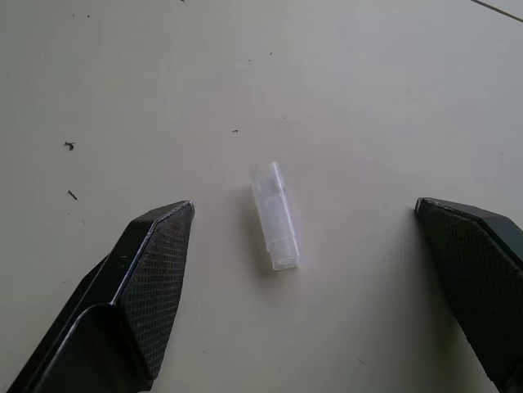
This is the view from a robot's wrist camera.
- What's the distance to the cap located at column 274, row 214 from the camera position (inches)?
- Around 3.8 inches
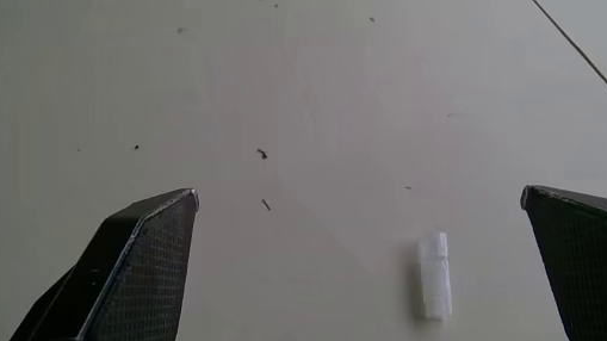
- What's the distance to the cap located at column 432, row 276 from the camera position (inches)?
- Around 6.8 inches
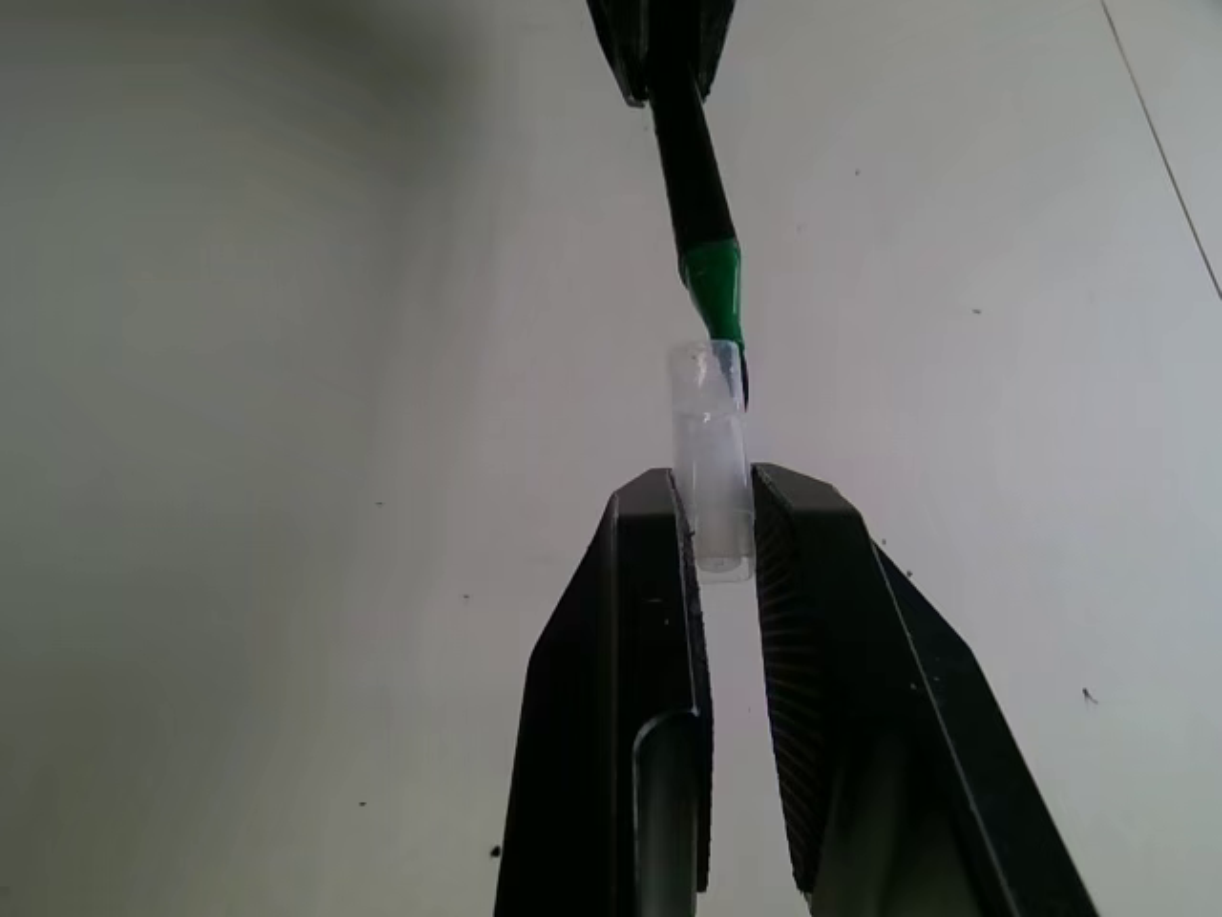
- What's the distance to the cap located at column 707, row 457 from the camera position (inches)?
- Around 3.8 inches
